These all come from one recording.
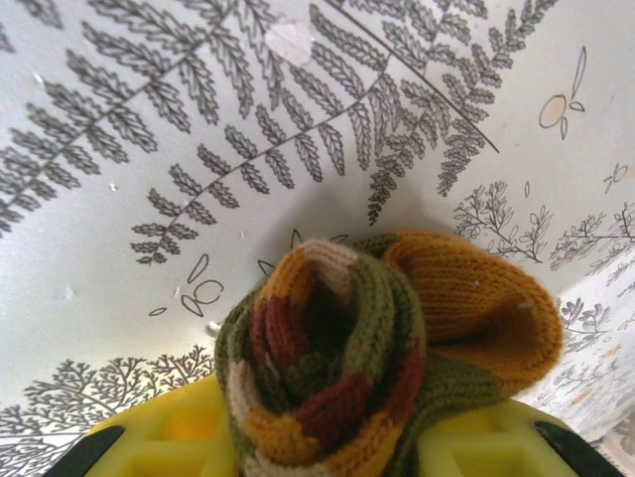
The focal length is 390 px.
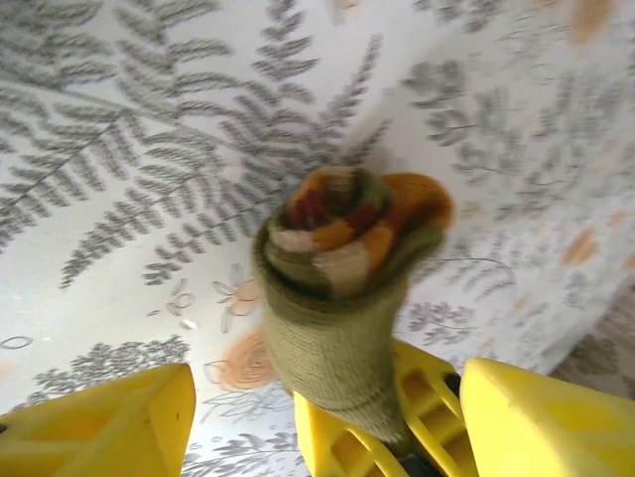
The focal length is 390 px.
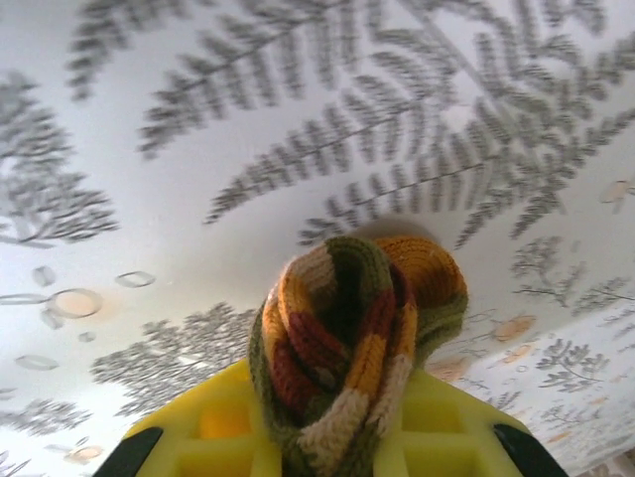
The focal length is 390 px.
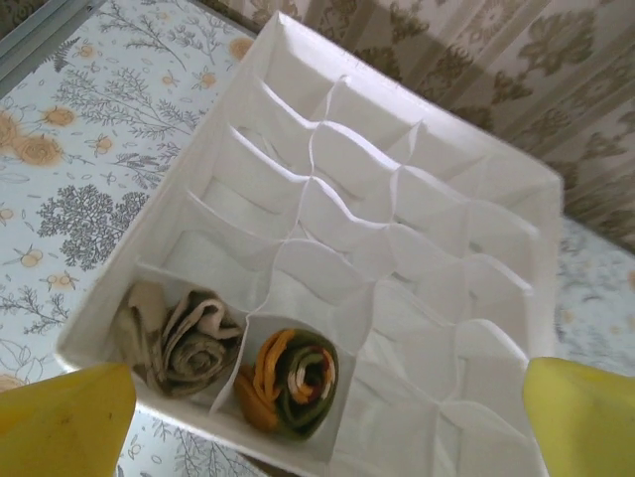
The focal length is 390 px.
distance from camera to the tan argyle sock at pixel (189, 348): 236 millimetres
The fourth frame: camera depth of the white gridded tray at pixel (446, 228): 354 millimetres
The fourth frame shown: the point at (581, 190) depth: 528 millimetres
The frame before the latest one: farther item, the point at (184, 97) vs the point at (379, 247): the point at (379, 247)
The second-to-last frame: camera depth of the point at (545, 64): 77 millimetres
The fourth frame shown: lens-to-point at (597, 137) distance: 457 millimetres
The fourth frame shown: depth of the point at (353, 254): 320 millimetres
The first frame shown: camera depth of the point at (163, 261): 68 millimetres
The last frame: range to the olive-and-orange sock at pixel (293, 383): 238 millimetres
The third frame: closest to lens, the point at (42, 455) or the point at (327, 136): the point at (327, 136)
